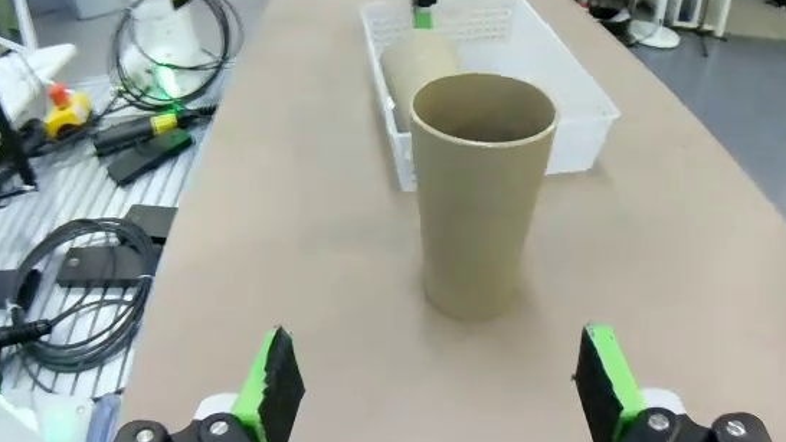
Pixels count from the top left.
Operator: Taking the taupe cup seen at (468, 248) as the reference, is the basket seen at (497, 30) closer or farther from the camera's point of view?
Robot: farther
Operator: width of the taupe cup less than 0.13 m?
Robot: yes
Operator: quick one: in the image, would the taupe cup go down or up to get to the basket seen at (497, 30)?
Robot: up
